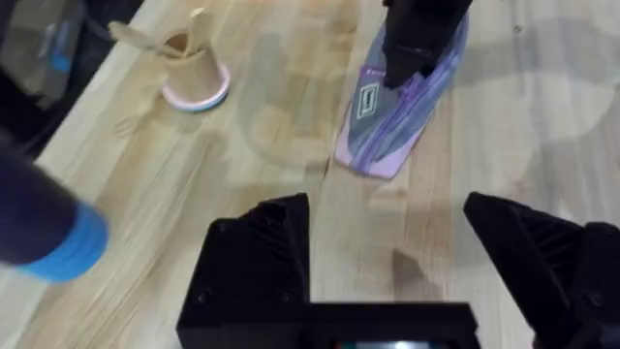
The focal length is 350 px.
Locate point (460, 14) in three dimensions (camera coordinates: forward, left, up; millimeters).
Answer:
(219, -95, 102)

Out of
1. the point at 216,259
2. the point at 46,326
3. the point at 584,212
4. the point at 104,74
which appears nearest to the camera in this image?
the point at 216,259

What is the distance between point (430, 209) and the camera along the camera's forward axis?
0.369 meters

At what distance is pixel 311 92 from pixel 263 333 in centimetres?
37.8

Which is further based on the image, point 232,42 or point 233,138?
point 232,42

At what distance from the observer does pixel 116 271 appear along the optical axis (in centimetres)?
33.3

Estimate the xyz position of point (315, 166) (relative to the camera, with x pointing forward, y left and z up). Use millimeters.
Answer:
(392, -9, 13)

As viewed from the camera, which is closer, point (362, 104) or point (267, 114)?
point (362, 104)

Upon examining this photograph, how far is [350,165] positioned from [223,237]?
0.835 feet

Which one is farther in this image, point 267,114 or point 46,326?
point 267,114

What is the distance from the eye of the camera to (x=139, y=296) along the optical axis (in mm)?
323

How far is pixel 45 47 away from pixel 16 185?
165.4 centimetres

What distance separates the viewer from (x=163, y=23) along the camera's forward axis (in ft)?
1.639

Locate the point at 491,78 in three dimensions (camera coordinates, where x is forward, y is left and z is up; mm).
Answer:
(458, -240, 130)

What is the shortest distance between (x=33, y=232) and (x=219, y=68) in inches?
10.21

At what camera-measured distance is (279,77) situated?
0.454m

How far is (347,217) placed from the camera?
0.364m

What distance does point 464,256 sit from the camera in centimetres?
34.6

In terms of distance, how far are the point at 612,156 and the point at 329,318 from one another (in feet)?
1.536

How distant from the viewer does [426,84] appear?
1.090 ft

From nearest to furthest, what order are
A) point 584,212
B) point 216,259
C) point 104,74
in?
1. point 216,259
2. point 584,212
3. point 104,74

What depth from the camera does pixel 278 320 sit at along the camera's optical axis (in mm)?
96

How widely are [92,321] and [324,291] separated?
20.7 centimetres
